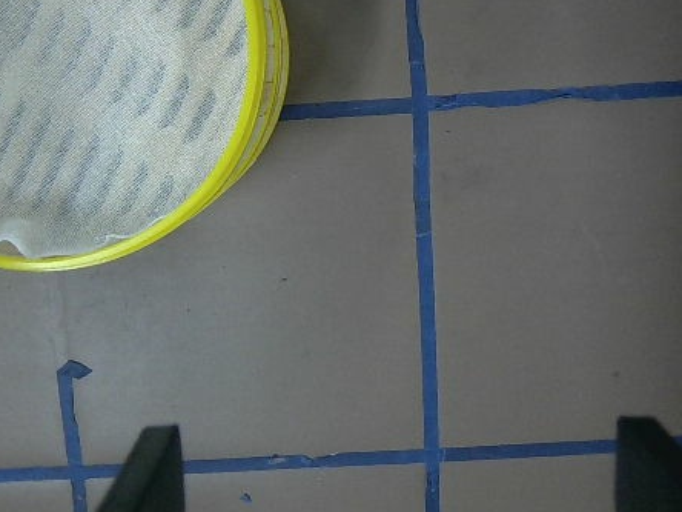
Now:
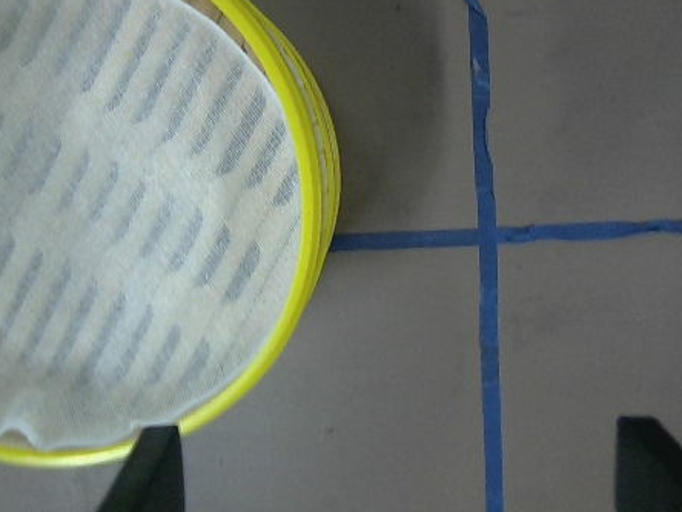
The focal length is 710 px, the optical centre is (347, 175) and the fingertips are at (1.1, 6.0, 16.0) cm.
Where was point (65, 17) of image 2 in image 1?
out of view
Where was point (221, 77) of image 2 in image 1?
out of view
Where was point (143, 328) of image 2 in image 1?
[115, 164]
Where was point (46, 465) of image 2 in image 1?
[34, 268]
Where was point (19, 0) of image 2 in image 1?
out of view
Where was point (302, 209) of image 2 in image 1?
[250, 57]
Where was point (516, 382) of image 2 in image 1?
[446, 232]
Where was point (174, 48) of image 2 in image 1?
out of view
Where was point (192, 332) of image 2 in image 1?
[158, 167]
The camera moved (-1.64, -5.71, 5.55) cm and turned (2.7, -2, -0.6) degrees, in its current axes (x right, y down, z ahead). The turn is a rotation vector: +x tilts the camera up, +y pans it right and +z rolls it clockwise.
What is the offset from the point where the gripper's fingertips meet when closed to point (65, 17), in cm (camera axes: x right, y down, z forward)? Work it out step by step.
Same point in image 1: out of view, so can't triangulate
Depth by eye ≈ 29.8 cm
Right of the camera = (x - centre x) * depth / focal length = (65 - 347) * 29.8 / 710 = -11.8 cm
Down from the camera = (y - centre y) * depth / focal length = (17 - 175) * 29.8 / 710 = -6.6 cm
From the fingertips = (right, down, depth) - fingertips = (-11.8, -6.6, 29.8) - (1.1, 6.0, 16.0) = (-12.9, -12.6, 13.8) cm
Is that point where the fingertips would close? no
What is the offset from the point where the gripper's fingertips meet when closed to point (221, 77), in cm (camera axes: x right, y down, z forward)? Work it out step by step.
Same point in image 1: out of view, so can't triangulate
Depth by eye ≈ 29.7 cm
Right of the camera = (x - centre x) * depth / focal length = (221 - 347) * 29.7 / 710 = -5.3 cm
Down from the camera = (y - centre y) * depth / focal length = (77 - 175) * 29.7 / 710 = -4.1 cm
From the fingertips = (right, down, depth) - fingertips = (-5.3, -4.1, 29.7) - (1.1, 6.0, 16.0) = (-6.4, -10.1, 13.7) cm
Is that point where the fingertips would close? no
